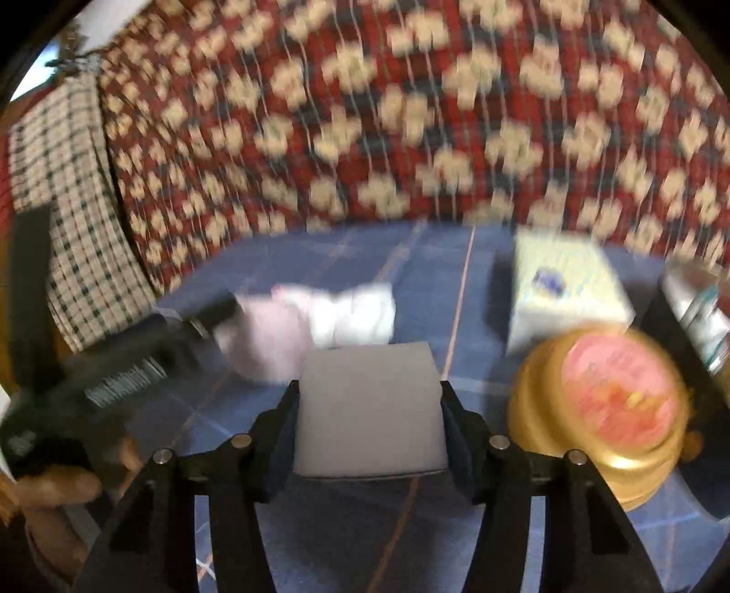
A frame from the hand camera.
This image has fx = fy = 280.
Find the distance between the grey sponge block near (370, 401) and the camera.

0.103 meters.

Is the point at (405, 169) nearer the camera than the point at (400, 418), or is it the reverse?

The point at (400, 418).

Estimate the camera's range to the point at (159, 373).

0.089 meters.

